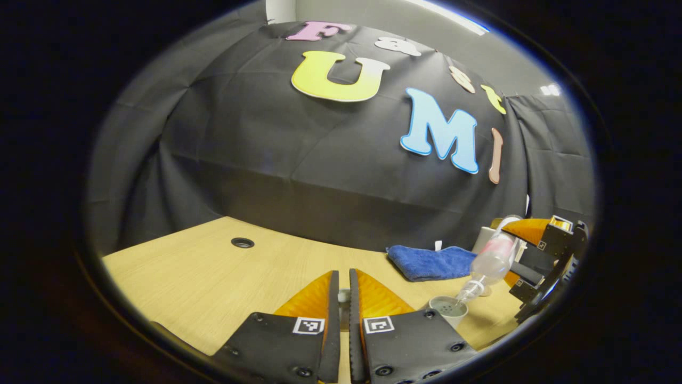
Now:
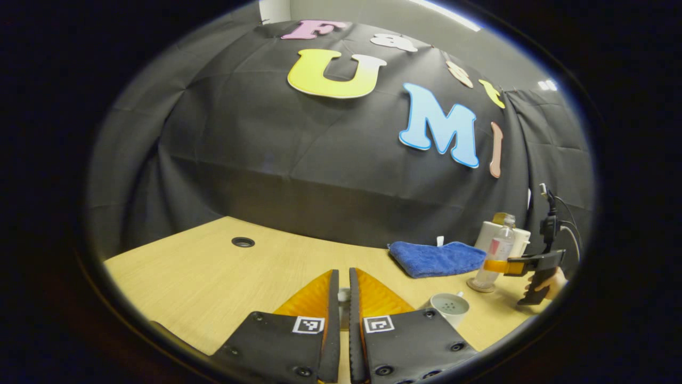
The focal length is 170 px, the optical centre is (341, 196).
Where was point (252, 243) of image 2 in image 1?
[252, 244]
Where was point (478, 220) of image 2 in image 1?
[477, 224]
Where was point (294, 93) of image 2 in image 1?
[297, 94]
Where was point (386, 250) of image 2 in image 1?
[384, 254]
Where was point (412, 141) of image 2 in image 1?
[413, 146]
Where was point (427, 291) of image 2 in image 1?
[425, 294]
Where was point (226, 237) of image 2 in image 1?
[225, 237]
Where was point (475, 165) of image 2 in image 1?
[475, 171]
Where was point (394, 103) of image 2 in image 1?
[396, 108]
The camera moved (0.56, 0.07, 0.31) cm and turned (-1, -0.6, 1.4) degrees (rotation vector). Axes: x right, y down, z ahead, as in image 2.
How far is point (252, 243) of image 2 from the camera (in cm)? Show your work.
Same point in image 1: (252, 244)
Lens distortion: too large to triangulate
Depth by eye ≈ 35.4 cm
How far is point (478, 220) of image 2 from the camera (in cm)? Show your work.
Same point in image 1: (477, 224)
Lens distortion: too large to triangulate
Depth by eye ≈ 54.6 cm
